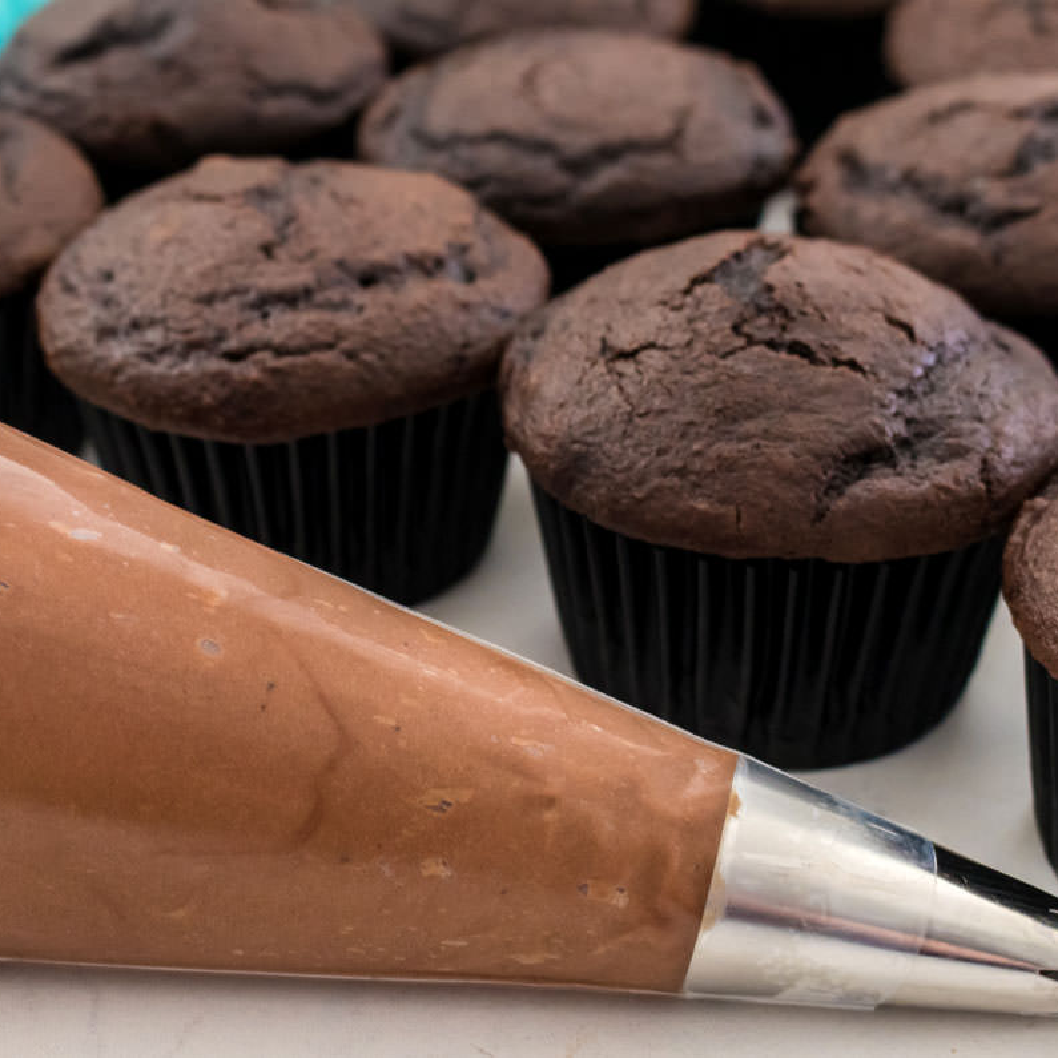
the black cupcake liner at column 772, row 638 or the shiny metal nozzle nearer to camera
The closer one is the shiny metal nozzle.
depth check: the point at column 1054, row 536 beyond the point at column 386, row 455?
No
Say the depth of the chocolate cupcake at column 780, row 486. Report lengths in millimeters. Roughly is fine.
The chocolate cupcake at column 780, row 486 sits about 265 mm away.
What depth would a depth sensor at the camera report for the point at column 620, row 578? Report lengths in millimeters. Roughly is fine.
Roughly 286 mm.
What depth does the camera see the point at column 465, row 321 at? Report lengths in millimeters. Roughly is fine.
About 298 mm.
